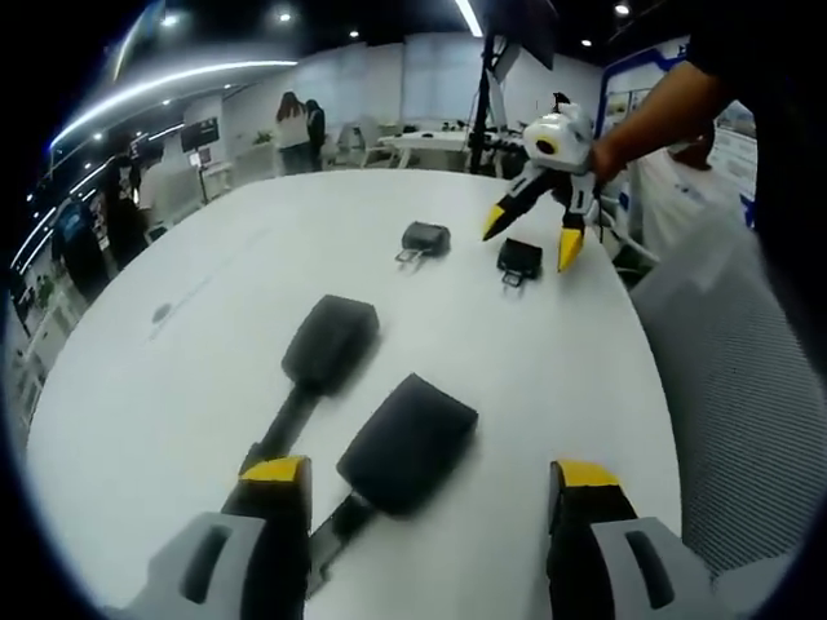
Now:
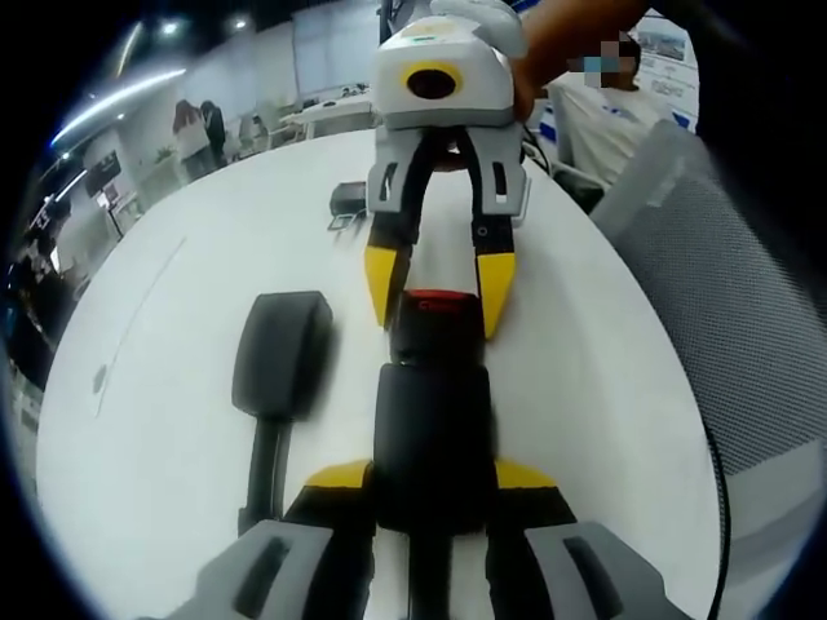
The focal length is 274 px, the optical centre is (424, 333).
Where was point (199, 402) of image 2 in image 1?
[251, 359]
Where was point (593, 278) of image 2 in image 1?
[611, 349]
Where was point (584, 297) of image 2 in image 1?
[596, 364]
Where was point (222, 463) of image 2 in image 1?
[254, 407]
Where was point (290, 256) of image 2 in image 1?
[358, 271]
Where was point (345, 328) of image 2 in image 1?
[387, 339]
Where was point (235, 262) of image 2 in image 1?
[312, 263]
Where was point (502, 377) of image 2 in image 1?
[495, 409]
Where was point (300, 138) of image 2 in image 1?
[394, 162]
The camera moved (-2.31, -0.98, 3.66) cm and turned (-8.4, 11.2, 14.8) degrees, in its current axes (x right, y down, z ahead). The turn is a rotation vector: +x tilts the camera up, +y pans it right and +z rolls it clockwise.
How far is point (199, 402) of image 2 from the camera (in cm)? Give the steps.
Match in image 1: (251, 359)
Lens distortion: too large to triangulate
Estimated depth ≈ 13.3 cm
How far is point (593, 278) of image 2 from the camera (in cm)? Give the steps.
Match in image 1: (611, 349)
Lens distortion: too large to triangulate
Estimated depth ≈ 20.7 cm
